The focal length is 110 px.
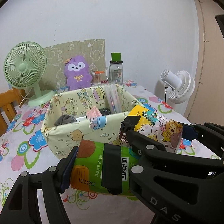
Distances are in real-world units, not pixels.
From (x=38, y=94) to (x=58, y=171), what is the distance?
543mm

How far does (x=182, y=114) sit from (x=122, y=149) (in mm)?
1435

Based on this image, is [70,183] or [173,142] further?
[173,142]

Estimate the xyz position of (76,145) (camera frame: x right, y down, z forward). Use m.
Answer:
(-0.063, 0.059, 0.175)

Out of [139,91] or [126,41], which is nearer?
[139,91]

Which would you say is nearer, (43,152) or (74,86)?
(43,152)

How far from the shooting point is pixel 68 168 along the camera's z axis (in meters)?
0.072

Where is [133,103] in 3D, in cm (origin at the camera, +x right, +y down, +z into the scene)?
(4.7, -1.9, 22.6)

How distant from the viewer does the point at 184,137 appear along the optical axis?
0.109 m

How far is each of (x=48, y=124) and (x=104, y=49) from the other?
58.6 cm

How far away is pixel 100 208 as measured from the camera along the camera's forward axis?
120 mm

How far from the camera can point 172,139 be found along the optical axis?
0.322ft

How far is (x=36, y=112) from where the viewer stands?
0.376m

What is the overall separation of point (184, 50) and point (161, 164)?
117.9cm

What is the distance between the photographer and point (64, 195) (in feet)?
0.442

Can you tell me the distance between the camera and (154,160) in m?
0.063

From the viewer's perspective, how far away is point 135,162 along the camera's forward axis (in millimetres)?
87
